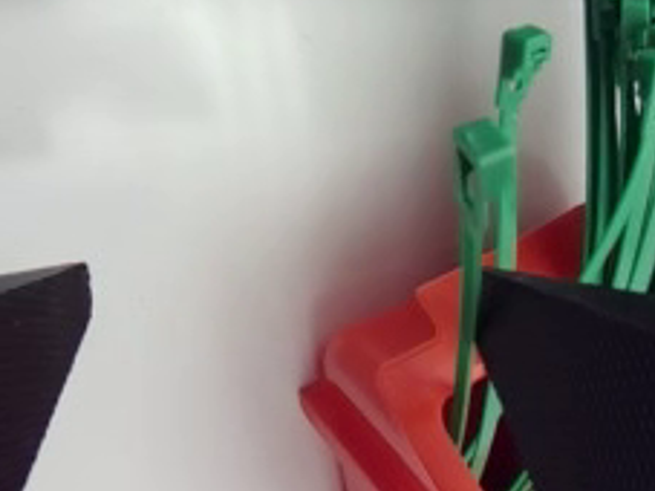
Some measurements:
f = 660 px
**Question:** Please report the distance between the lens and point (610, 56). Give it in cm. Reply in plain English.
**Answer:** Close to 11.9 cm.

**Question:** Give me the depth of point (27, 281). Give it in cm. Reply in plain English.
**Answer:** It's roughly 9.2 cm from the lens.

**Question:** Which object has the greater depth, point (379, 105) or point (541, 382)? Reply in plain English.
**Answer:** Point (379, 105) is deeper.

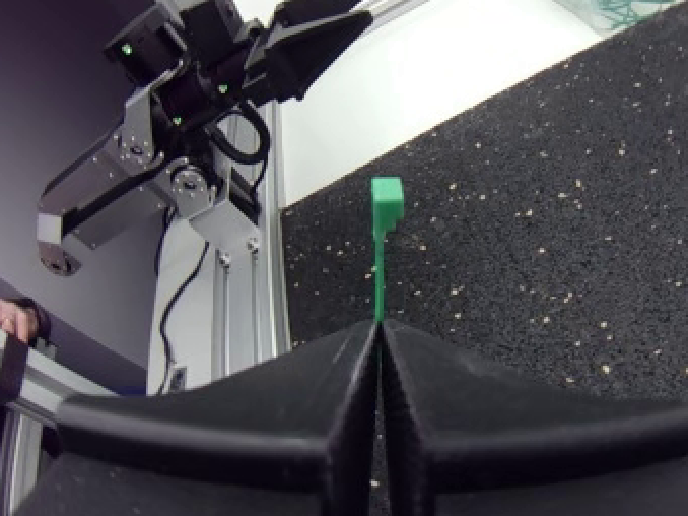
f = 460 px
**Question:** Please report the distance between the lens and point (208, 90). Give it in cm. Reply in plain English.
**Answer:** Close to 36.3 cm.

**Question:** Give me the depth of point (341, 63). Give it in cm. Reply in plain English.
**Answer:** It's roughly 70.2 cm from the lens.

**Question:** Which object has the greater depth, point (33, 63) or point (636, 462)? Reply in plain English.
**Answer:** Point (33, 63) is deeper.

